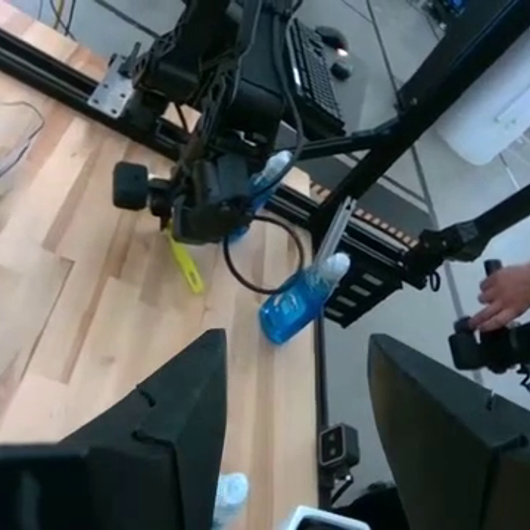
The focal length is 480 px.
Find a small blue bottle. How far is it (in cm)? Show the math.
Position in the image: (293, 308)
Opposite edges: (294, 282), (322, 313)
Span in the image = sqrt((322 - 294)^2 + (313 - 282)^2) = 42 px
Real span ≈ 5.5 cm
Depth = focal length * real span / span in the image = 480 * 5.5 / 42 = 62.9 cm
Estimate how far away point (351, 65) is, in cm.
133.8
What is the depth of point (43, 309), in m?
0.524
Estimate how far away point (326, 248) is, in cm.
82.8
